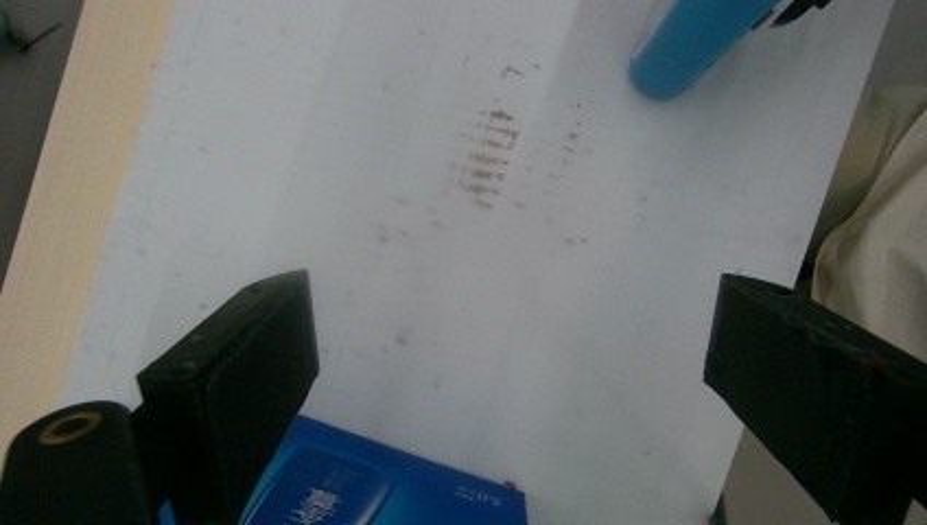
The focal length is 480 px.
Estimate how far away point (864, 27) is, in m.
0.34
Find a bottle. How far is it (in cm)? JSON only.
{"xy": [689, 42], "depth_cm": 27.2}
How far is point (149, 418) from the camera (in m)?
0.06
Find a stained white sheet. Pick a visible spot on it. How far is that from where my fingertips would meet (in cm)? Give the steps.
Where the fingertips would meet: at (504, 294), depth ≈ 11.4 cm
Stained white sheet: at (460, 239), depth ≈ 35.3 cm
Forward = object depth - fingertip depth = 35.3 - 11.4 = 23.9 cm
Right of the fingertips ≈ -1.2 cm
Down from the fingertips ≈ -2.5 cm
Distance = √(forward² + right² + down²) = √(23.9² + (-1.2)² + (-2.5)²) = 24.1 cm
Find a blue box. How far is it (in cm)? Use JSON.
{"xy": [381, 493], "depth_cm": 29.5}
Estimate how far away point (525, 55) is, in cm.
34.6
